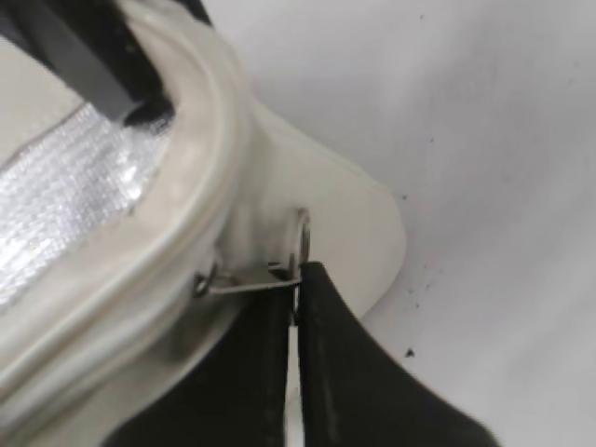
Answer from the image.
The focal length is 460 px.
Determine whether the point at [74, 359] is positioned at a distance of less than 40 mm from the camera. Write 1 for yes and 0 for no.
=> 0
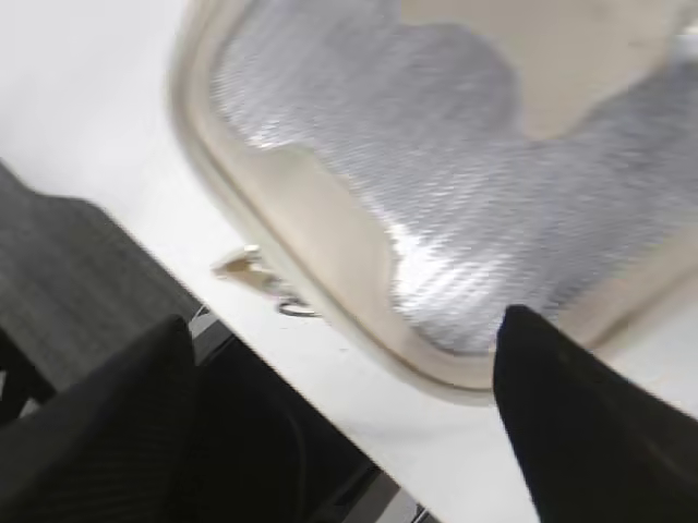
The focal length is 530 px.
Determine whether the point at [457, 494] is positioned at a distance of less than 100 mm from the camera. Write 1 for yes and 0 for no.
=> 0
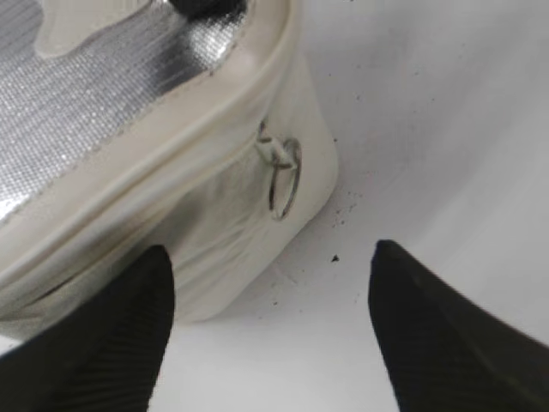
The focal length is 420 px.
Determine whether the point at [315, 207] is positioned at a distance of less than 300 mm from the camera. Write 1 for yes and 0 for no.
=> 1
